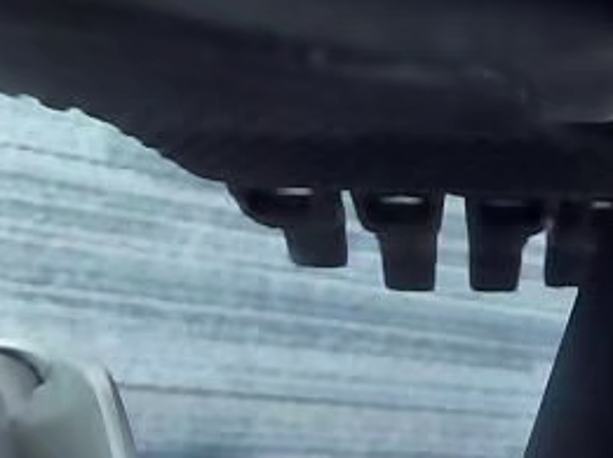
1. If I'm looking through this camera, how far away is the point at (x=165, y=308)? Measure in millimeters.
The estimated depth of the point at (x=165, y=308) from the camera is 470 millimeters.
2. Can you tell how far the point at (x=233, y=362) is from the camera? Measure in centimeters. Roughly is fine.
Looking through the camera, the point at (x=233, y=362) is about 46 centimeters away.
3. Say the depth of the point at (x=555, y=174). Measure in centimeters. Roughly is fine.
The point at (x=555, y=174) appears at a camera distance of 8 centimeters.
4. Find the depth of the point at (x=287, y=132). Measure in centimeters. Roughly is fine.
The range from the camera to the point at (x=287, y=132) is 7 centimeters.
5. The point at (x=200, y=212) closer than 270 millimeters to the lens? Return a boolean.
false
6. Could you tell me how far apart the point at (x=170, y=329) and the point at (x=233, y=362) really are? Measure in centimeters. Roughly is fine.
The point at (x=170, y=329) and the point at (x=233, y=362) are 4 centimeters apart.
